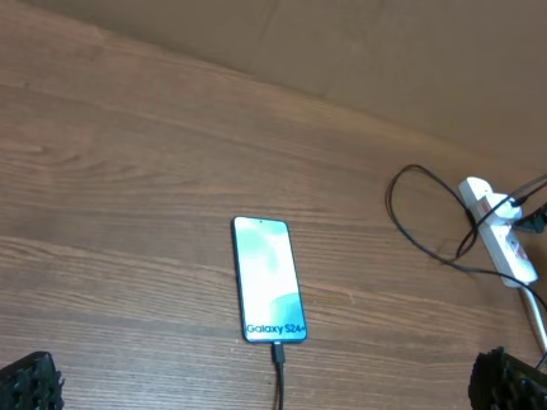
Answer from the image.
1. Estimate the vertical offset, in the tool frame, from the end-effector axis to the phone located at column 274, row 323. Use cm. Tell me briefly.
Move the gripper 22.1 cm down.
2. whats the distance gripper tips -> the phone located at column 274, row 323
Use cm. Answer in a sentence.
Measured from the fingertips, the phone located at column 274, row 323 is 36.7 cm away.
